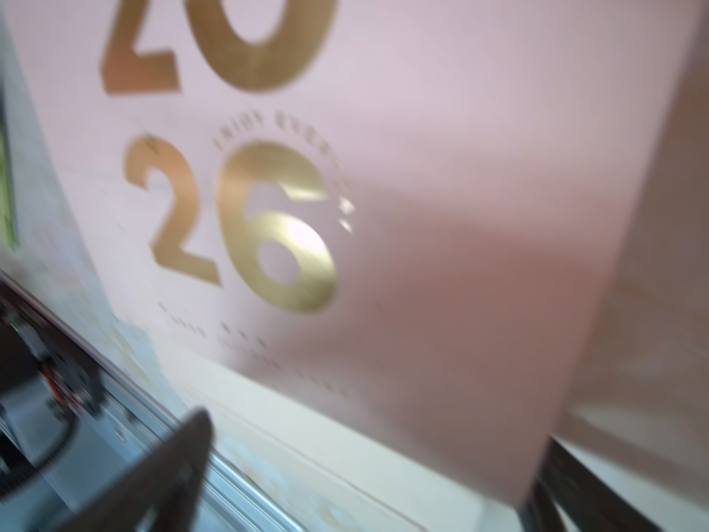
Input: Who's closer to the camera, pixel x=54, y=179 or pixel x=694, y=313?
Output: Pixel x=694, y=313 is closer.
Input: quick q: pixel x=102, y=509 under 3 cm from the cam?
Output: No.
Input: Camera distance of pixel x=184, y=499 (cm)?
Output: Approximately 8.5 cm.
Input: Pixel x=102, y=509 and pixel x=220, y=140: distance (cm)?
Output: ~7.8 cm
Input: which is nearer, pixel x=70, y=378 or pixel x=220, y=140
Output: Pixel x=220, y=140, I think.
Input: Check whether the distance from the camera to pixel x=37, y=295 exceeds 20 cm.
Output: Yes.
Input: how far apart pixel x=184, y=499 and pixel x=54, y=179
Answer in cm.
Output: Around 21.2 cm.
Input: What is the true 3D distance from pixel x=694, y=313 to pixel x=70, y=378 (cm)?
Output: Roughly 41.0 cm.
